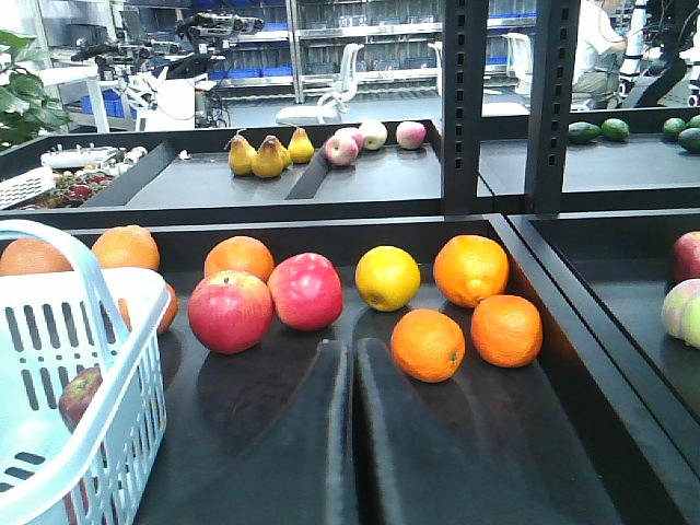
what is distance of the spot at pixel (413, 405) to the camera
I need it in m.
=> 0.091 m
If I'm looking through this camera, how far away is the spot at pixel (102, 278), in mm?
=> 352 mm
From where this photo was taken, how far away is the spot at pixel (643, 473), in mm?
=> 376 mm
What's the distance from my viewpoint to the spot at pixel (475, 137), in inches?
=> 31.8 in
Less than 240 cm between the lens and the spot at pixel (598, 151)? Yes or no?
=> yes
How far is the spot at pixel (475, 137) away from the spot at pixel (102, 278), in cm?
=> 59.7 cm
